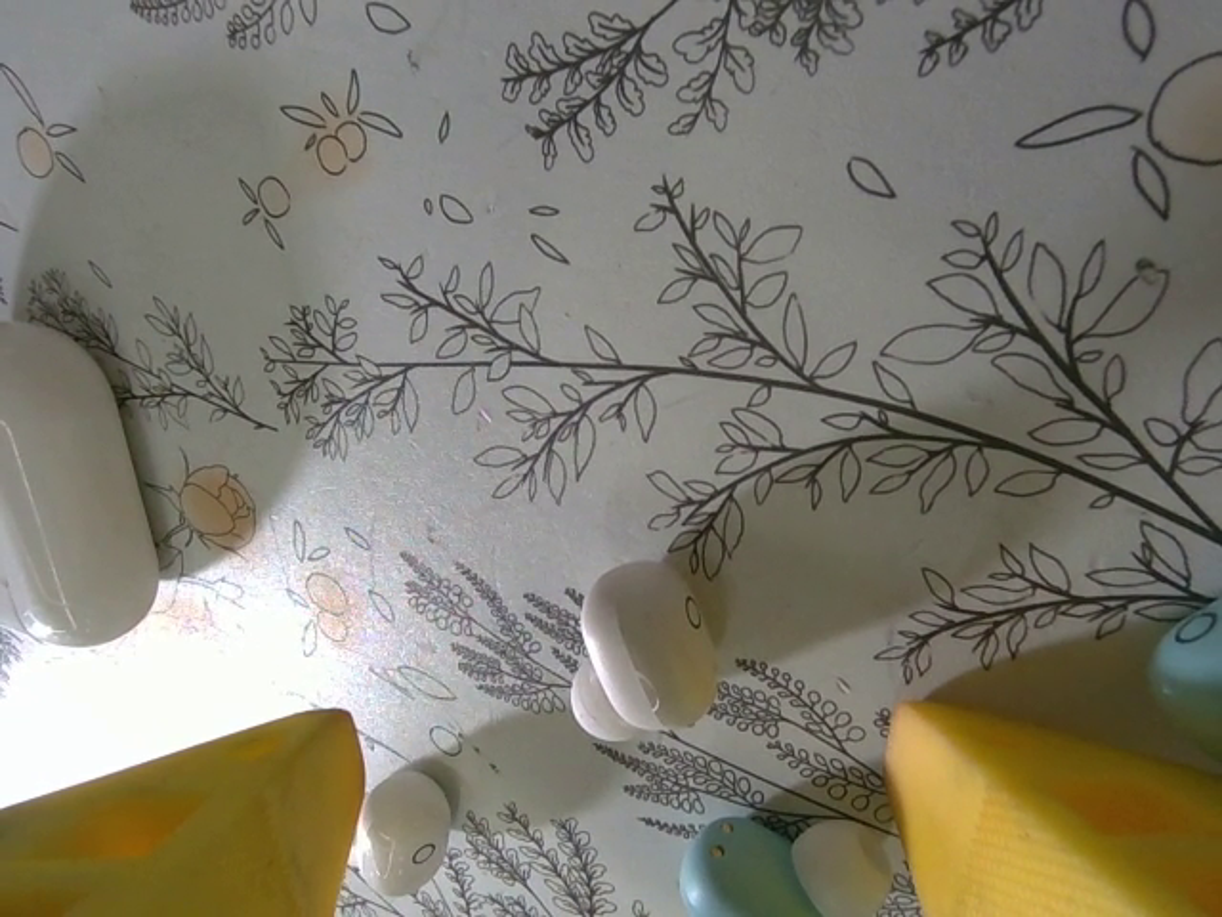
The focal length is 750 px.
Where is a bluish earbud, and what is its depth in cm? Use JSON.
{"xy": [736, 870], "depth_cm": 10.2}
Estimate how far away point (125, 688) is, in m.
0.165
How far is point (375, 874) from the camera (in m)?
0.122
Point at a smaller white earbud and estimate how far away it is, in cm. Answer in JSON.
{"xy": [403, 831], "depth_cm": 12.1}
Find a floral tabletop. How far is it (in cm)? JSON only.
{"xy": [764, 287], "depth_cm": 8.2}
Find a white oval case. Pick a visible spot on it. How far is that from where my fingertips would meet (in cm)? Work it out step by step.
Where the fingertips would meet: at (626, 742), depth ≈ 9.3 cm
White oval case: at (67, 488), depth ≈ 12.3 cm
Forward = object depth - fingertip depth = 12.3 - 9.3 = 3.0 cm
Right of the fingertips ≈ -9.3 cm
Down from the fingertips ≈ -3.1 cm
Distance = √(forward² + right² + down²) = √(3.0² + (-9.3)² + (-3.1)²) = 10.3 cm
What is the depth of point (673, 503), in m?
0.095
